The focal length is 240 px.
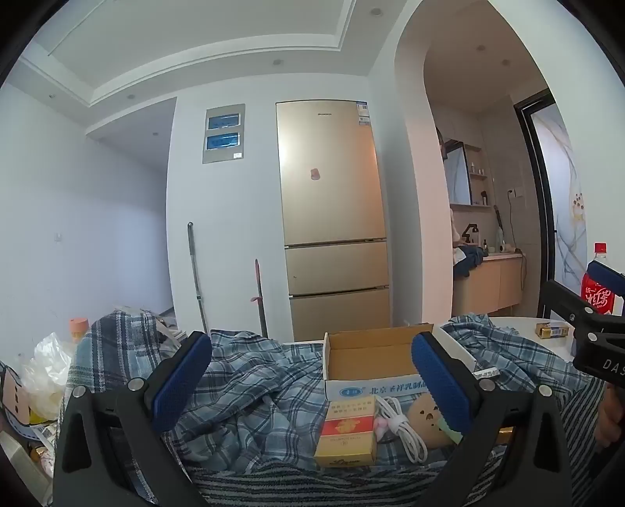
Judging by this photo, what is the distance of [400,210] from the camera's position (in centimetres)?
153.7

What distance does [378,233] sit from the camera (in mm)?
1203

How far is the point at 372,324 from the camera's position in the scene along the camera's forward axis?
1224mm

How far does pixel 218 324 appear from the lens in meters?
1.677

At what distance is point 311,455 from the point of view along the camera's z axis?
192mm

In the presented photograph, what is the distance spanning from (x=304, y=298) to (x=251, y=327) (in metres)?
0.714

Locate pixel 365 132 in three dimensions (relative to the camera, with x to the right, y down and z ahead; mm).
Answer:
(293, -721, 1164)

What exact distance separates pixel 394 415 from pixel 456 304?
4.940 ft

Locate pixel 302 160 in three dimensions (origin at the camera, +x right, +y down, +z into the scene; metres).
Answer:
(-0.052, -0.523, 1.148)

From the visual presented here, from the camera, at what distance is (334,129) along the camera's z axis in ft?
3.767

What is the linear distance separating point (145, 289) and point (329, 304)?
2932mm

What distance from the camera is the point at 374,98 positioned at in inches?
63.68

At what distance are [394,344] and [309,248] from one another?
773 mm

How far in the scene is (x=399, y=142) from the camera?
1.396 m

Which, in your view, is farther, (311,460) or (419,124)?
(419,124)

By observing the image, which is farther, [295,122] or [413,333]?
[295,122]

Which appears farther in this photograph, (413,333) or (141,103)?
(141,103)

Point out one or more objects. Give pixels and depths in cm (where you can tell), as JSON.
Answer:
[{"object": "grey striped cloth", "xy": [313, 480]}, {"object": "blue plaid shirt", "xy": [250, 394], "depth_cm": 29.2}, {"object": "open cardboard box", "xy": [371, 357], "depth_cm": 43.5}, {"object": "tan pouch", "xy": [426, 417], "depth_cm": 21.5}]
